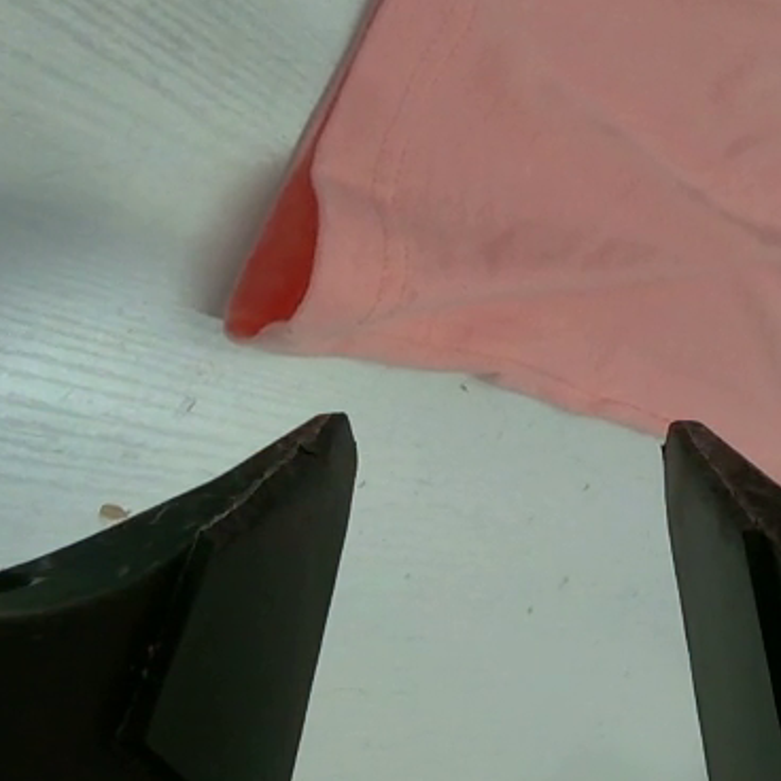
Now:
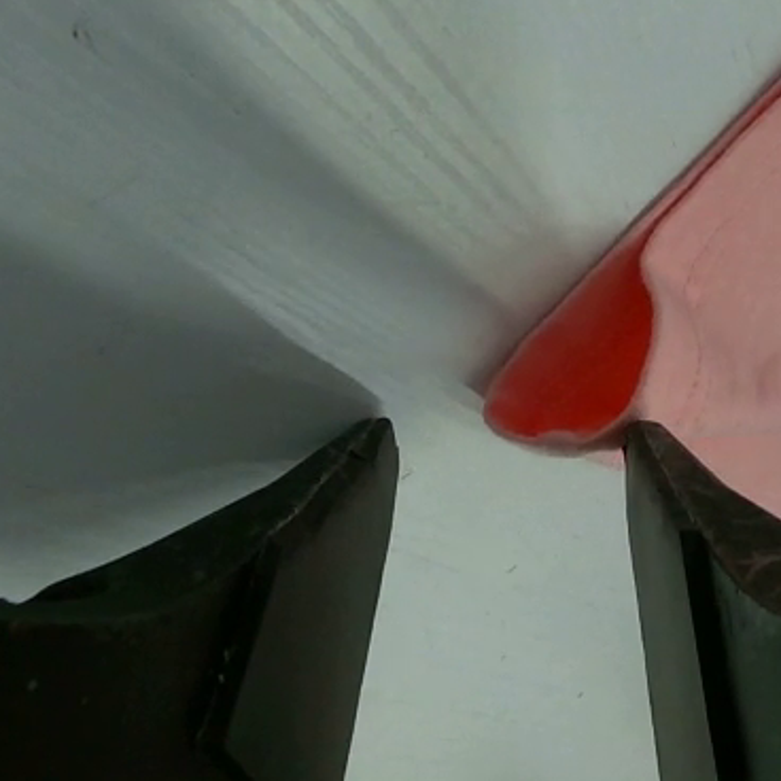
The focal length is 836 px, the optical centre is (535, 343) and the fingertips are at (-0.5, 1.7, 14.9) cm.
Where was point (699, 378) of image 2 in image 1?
[390, 253]
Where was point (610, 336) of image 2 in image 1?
[307, 239]
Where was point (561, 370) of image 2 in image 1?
[280, 278]
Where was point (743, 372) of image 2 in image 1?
[465, 248]
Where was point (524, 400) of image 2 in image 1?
[252, 310]
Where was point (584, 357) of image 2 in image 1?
[293, 260]
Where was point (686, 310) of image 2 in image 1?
[375, 206]
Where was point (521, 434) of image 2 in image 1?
[248, 336]
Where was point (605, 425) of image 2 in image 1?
[299, 307]
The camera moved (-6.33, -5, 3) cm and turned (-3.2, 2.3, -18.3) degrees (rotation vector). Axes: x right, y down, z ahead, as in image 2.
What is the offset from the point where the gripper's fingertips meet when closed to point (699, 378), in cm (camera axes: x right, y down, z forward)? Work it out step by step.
Same point in image 1: (390, 253)
Lens distortion: small
With the camera's turn undone = (390, 253) rotated by (3.2, -2.3, 18.3) degrees = (398, 158)
Shift in x = 398 - 699 = -301 px
Pixels from centre = 398 - 535 = -137 px
Depth = (focal length * move right - pixels from centre * move ahead) / shift = (836 * (-6.33) - (-137) * 3) / (-301) = (-5291.88 - (-411)) / (-301) = -4880.88 / (-301) = 16.2 cm
Right of the camera = (x - centre x) * depth / focal length = (699 - 535) * 16.2 / 836 = 3.2 cm
Down from the camera = (y - centre y) * depth / focal length = (378 - 343) * 16.2 / 836 = 0.7 cm
Offset = (right, down, depth) - fingertips = (3.2, 0.7, 16.2) - (-0.5, 1.7, 14.9) = (3.7, -1.0, 1.3) cm
If I closed now, would that point be between the fingertips? no
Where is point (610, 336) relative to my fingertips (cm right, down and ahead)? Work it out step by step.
Same point in image 1: (307, 239)
Lens distortion: small
With the camera's turn undone = (307, 239) rotated by (3.2, -2.3, 18.3) degrees = (321, 117)
Shift in x = 321 - 610 = -289 px
Pixels from centre = 321 - 535 = -214 px
Depth = (focal length * move right - pixels from centre * move ahead) / shift = (836 * (-6.33) - (-214) * 3) / (-289) = (-5291.88 - (-642)) / (-289) = -4649.88 / (-289) = 16.1 cm
Right of the camera = (x - centre x) * depth / focal length = (610 - 535) * 16.1 / 836 = 1.4 cm
Down from the camera = (y - centre y) * depth / focal length = (336 - 343) * 16.1 / 836 = -0.1 cm
Offset = (right, down, depth) - fingertips = (1.4, -0.1, 16.1) - (-0.5, 1.7, 14.9) = (1.9, -1.8, 1.2) cm
If I closed now, would that point be between the fingertips? no
